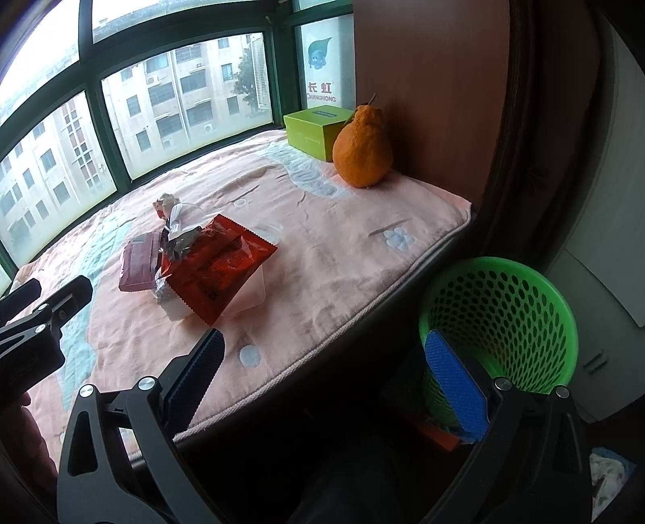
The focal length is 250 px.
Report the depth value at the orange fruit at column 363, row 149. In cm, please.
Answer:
37.0 cm
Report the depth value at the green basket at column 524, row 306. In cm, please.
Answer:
33.9 cm
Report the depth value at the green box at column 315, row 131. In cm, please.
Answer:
49.1 cm
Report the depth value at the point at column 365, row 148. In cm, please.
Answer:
36.9 cm
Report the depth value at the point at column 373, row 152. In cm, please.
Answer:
37.3 cm
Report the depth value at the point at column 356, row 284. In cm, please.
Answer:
27.1 cm
